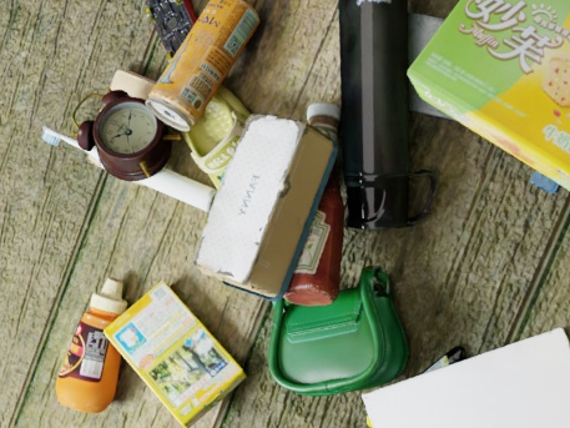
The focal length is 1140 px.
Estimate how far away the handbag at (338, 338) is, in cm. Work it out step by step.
Edge pixels: (268, 342), (408, 342)
Physical size ≈ 13.9 cm
Apparent size = 408 - 268 = 140 px
Depth = focal length * physical size / apparent size = 1140 * 13.9 / 140 = 113.2 cm
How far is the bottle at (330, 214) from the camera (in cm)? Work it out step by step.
Edge pixels: (334, 103), (310, 306)
Physical size ≈ 20.4 cm
Apparent size = sqrt((334 - 310)^2 + (306 - 103)^2) = 204 px
Depth = focal length * physical size / apparent size = 1140 * 20.4 / 204 = 114.0 cm
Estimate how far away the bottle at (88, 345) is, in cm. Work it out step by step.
Edge pixels: (116, 278), (79, 411)
Physical size ≈ 15.5 cm
Apparent size = sqrt((116 - 79)^2 + (411 - 278)^2) = 138 px
Depth = focal length * physical size / apparent size = 1140 * 15.5 / 138 = 128.0 cm
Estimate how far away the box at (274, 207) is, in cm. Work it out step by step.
Edge pixels: (296, 120), (233, 286)
Physical size ≈ 17.1 cm
Apparent size = sqrt((296 - 233)^2 + (286 - 120)^2) = 178 px
Depth = focal length * physical size / apparent size = 1140 * 17.1 / 178 = 109.5 cm
